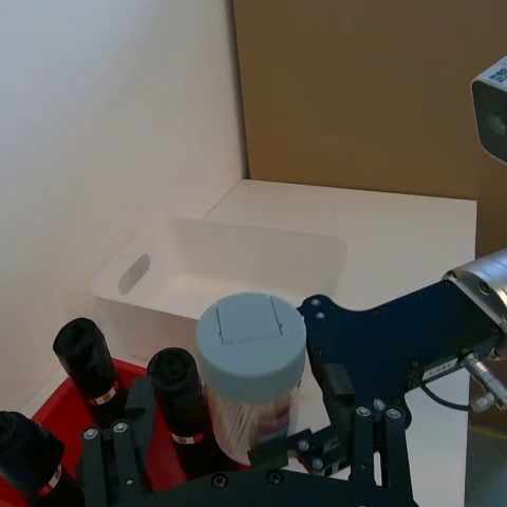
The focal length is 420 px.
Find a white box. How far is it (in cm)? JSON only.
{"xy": [183, 264], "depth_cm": 68.2}
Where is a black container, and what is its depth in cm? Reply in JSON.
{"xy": [79, 345], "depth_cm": 37.5}
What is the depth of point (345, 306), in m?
0.603
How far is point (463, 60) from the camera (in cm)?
69.5
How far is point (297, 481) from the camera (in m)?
0.134
